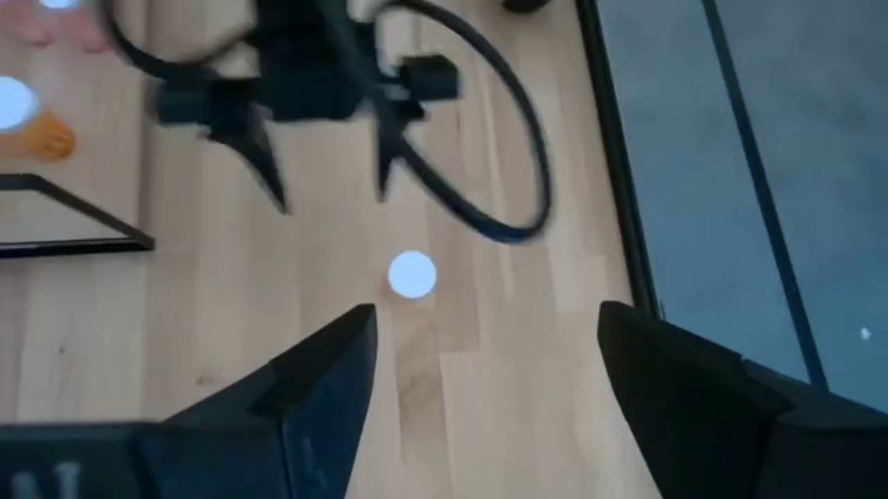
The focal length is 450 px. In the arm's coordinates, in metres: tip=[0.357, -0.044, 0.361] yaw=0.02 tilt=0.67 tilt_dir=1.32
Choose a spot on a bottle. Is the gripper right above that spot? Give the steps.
Bottle: at (35, 133)
Going straight down, the gripper lands at: (379, 365)
Offset right in the picture ≈ -0.291 m
Offset up in the picture ≈ 0.175 m
Picture right, in the arm's axes = (cos(yaw), sin(yaw)) = (cos(0.02), sin(0.02)) = (1.000, 0.020)
Picture up, in the arm's axes = (-sin(yaw), cos(yaw)) = (-0.020, 1.000)
Move = offset right * picture right + offset up * picture up = -0.291 * (1.000, 0.020) + 0.175 * (-0.020, 1.000) = (-0.294, 0.169) m
Goal = tip + move = (0.357, -0.044) + (-0.294, 0.169) = (0.063, 0.125) m
Length of the move = sqrt((-0.294)^2 + 0.169^2) = 0.339 m
Lined up (within 0.02 m)? 0.339 >= 0.02, so no
